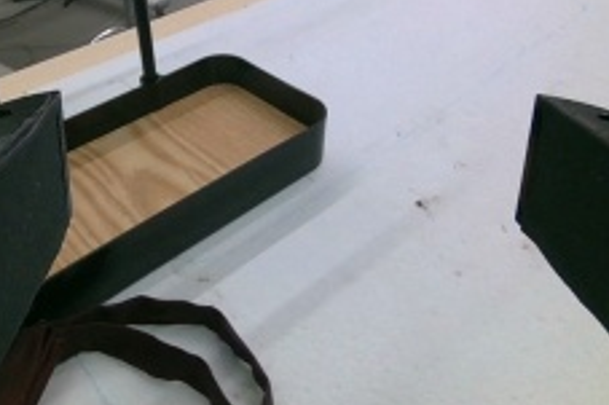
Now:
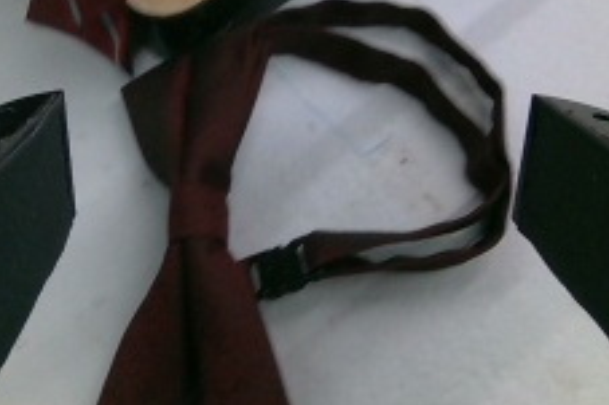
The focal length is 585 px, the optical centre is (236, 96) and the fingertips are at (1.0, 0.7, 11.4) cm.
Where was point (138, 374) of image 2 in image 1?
out of view
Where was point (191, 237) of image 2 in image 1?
out of view
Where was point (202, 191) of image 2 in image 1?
out of view
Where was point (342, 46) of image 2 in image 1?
[144, 344]
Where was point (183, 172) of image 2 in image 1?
out of view
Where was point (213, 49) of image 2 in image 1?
[17, 343]
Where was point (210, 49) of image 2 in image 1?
[19, 346]
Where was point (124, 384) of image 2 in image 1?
out of view
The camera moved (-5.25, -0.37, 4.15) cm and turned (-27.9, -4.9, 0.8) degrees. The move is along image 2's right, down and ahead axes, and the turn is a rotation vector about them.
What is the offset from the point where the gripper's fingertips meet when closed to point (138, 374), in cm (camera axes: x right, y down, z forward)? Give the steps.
In image 1: out of view, so can't triangulate
Estimated depth ~ 14.8 cm
Right of the camera = (x - centre x) * depth / focal length = (138 - 236) * 14.8 / 585 = -2.5 cm
Down from the camera = (y - centre y) * depth / focal length = (374 - 96) * 14.8 / 585 = 7.0 cm
From the fingertips = (right, down, depth) - fingertips = (-2.5, 7.0, 14.8) - (1.0, 0.7, 11.4) = (-3.5, 6.3, 3.4) cm
Is that point where the fingertips would close? no
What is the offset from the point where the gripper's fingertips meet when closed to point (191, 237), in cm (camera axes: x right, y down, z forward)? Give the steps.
In image 1: out of view, so can't triangulate
Estimated depth ~ 16.0 cm
Right of the camera = (x - centre x) * depth / focal length = (191 - 236) * 16.0 / 585 = -1.2 cm
Down from the camera = (y - centre y) * depth / focal length = (237 - 96) * 16.0 / 585 = 3.9 cm
From the fingertips = (right, down, depth) - fingertips = (-1.2, 3.9, 16.0) - (1.0, 0.7, 11.4) = (-2.2, 3.2, 4.6) cm
Is that point where the fingertips would close? no
